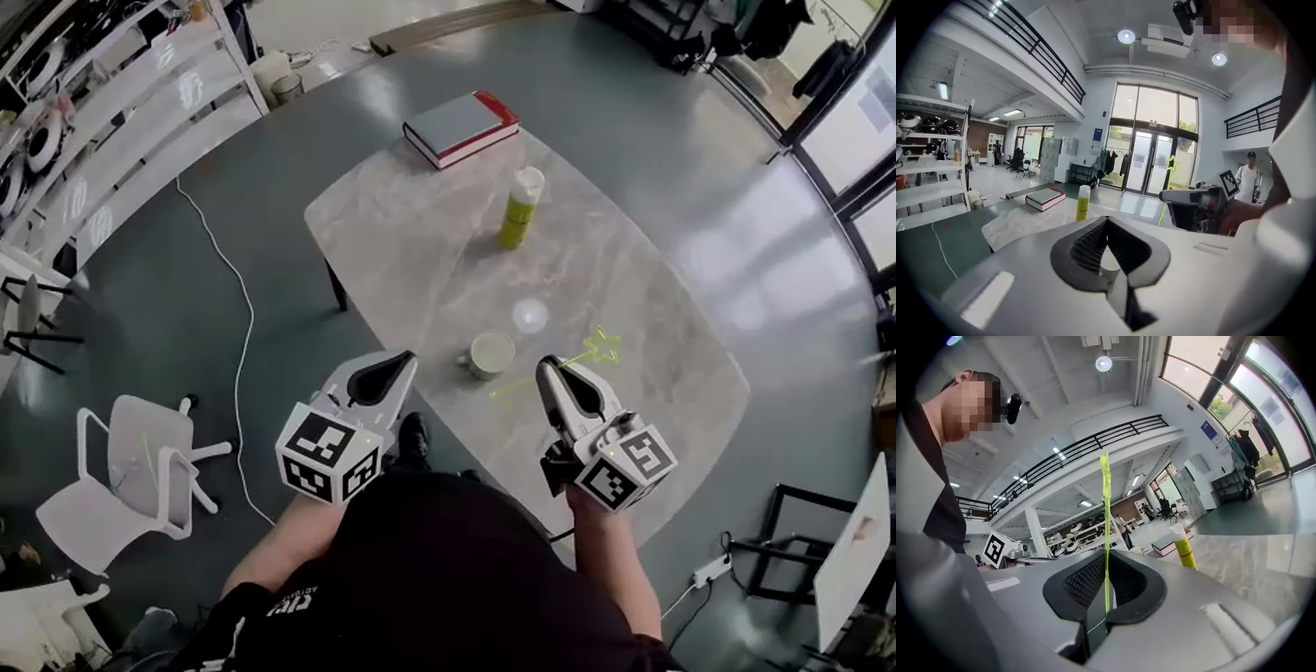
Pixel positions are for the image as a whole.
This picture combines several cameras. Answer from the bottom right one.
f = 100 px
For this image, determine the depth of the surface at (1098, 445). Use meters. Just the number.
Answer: 2.79
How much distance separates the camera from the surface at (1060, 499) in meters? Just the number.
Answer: 3.63
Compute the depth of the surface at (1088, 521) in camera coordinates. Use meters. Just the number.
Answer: 2.49
